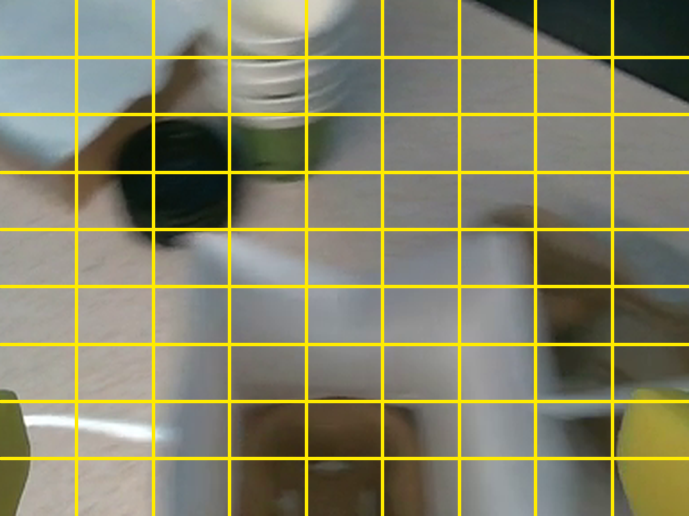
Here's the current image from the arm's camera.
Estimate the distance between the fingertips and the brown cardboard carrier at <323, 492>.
Close to 365 mm.
